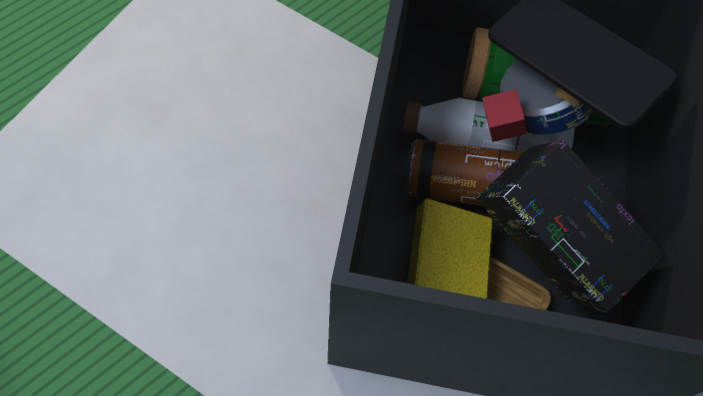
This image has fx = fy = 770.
1. Please report the distance between the lens and the phone at pixel [583, 58].
620 millimeters.
2. the camera and the box at pixel [571, 226] less than 840 millimeters apart? Yes or no?
Yes.
3. What's the depth of the block at pixel [504, 115] in this frame?
635 millimeters.
4. Between point [415, 20] and the sponge at pixel [449, 249], what's closest to the camera?
The sponge at pixel [449, 249].
5. Check whether the distance from the camera to point [415, 293] exceeds 350 millimeters. Yes or no?
Yes.
6. So is point [225, 29] further from the camera than 1600 millimeters, would you say? Yes or no?
No.
